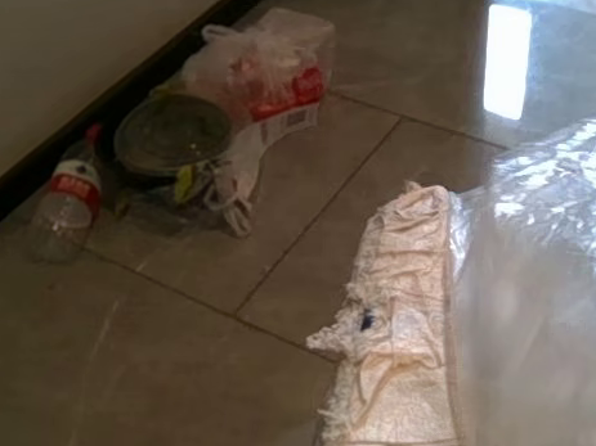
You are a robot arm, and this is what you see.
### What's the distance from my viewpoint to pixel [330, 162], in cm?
It's about 113.6 cm away.

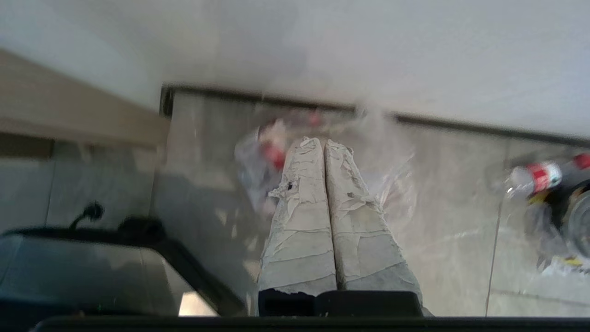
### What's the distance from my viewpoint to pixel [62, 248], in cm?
It's about 45.4 cm away.

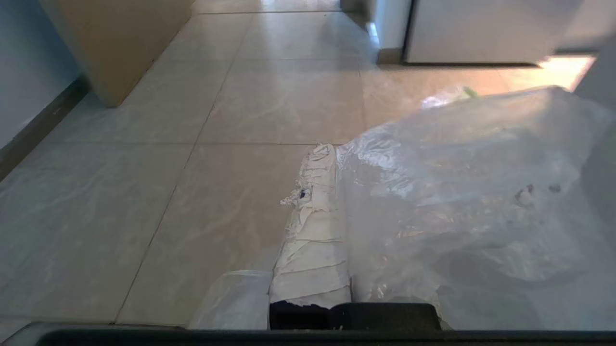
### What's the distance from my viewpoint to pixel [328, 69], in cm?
It's about 145.3 cm away.

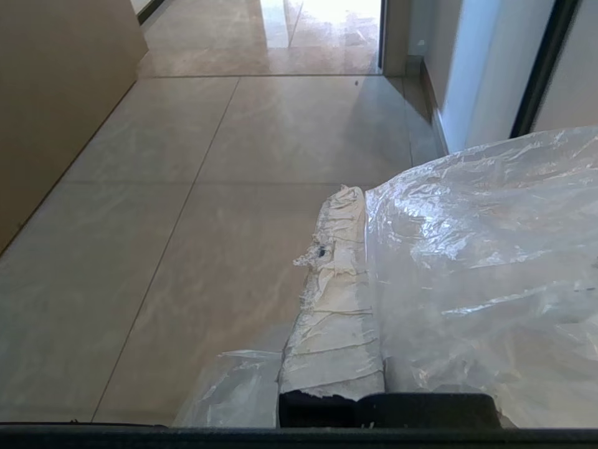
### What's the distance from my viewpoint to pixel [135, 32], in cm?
It's about 167.8 cm away.

